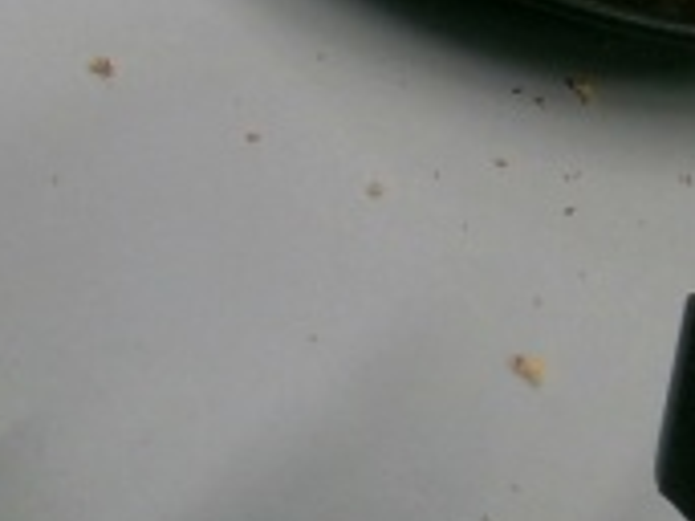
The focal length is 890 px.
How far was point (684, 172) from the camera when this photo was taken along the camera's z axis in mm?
186

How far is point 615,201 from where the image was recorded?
0.578 ft

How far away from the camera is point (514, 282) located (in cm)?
15.8

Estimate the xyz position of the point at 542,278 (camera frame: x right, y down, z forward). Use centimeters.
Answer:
(3.2, 0.3, 16.0)

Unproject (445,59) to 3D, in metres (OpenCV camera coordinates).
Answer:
(0.019, -0.041, 0.190)

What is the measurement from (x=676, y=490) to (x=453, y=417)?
0.044 metres

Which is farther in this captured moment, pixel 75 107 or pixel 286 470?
pixel 75 107

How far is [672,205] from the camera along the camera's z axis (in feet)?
0.588

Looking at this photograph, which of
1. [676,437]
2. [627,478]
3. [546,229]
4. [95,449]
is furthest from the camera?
[546,229]

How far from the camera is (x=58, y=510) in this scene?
0.370ft

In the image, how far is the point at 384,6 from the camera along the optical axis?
195 millimetres

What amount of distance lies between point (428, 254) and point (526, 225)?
0.82 inches

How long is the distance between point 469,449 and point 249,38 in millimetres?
92

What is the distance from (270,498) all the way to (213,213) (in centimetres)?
5.1

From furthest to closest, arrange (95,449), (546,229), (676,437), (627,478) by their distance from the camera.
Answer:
(546,229) → (627,478) → (95,449) → (676,437)

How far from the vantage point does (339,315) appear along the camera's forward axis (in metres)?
0.144

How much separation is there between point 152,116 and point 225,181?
0.065 feet

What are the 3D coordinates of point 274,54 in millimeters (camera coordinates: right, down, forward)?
(-15, -41, 178)

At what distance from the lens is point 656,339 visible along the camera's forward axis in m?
0.158

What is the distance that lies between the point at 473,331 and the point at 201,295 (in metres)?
0.045

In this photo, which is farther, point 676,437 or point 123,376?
point 123,376

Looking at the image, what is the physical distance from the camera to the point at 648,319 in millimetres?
161

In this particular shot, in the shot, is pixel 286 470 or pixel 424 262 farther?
pixel 424 262
